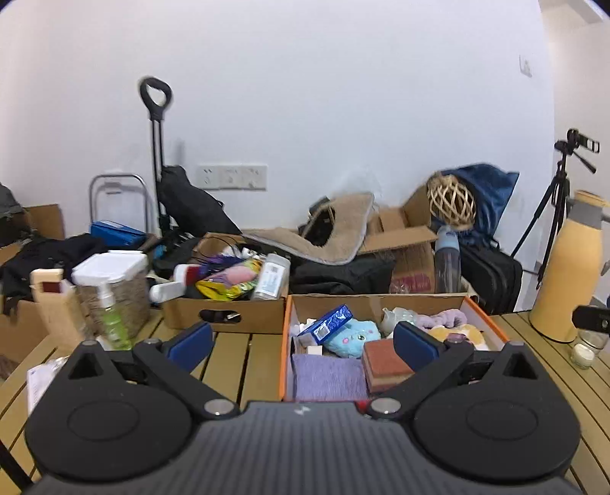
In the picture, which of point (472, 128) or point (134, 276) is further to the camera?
point (472, 128)

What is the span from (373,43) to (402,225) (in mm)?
684

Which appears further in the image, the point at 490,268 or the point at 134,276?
the point at 490,268

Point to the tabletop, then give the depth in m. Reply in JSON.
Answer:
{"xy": [236, 354], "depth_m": 0.411}

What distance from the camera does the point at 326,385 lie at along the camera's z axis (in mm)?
319

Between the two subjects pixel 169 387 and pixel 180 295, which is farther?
pixel 180 295

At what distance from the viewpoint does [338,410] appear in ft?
0.192

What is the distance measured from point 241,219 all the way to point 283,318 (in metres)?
0.638

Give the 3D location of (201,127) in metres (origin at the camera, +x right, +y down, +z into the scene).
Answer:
(-0.363, -0.450, 0.895)

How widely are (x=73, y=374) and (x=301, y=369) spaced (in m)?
0.309

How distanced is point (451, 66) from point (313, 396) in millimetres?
1197

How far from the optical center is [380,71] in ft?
2.780

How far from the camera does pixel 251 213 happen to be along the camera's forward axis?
3.315 ft

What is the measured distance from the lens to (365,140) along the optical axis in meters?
0.934

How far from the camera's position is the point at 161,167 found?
0.736m

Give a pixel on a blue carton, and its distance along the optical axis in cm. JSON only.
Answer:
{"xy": [326, 324], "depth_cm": 39.3}

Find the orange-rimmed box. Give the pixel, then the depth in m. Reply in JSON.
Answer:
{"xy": [287, 343], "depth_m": 0.334}

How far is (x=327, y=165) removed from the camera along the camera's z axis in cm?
96.1

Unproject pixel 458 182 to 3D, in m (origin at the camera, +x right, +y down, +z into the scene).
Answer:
(0.532, -0.246, 0.853)

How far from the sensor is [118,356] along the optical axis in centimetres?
8.1
